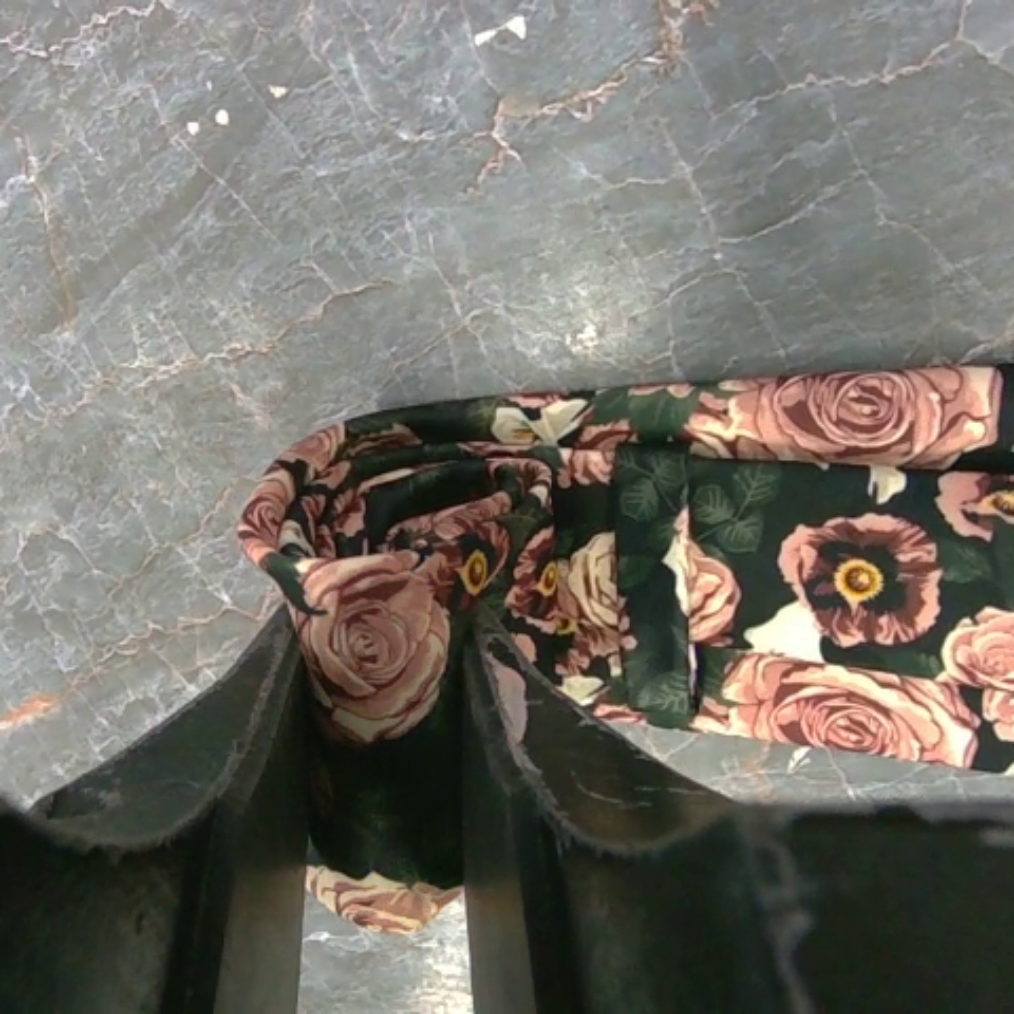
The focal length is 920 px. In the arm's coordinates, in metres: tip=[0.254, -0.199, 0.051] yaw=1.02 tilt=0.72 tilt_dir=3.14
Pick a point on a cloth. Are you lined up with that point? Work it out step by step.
Cloth: at (913, 565)
Where the gripper would land if it went straight down: (470, 550)
Error right in the image ≈ 0.077 m
Error up in the image ≈ 0.011 m
Image right, in the arm's axes = (cos(yaw), sin(yaw)) = (cos(1.02), sin(1.02)) = (0.523, 0.852)
Image up, in the arm's axes = (-sin(yaw), cos(yaw)) = (-0.852, 0.523)
Move = error right · image right + error up · image up = 0.077 · (0.523, 0.852) + 0.011 · (-0.852, 0.523) = (0.031, 0.071) m
Goal = tip + move = (0.254, -0.199) + (0.031, 0.071) = (0.285, -0.128) m
Length of the move = √(0.031² + 0.071²) = 0.077 m
Lined up (within 0.02 m)? 0.077 ≥ 0.02, so no
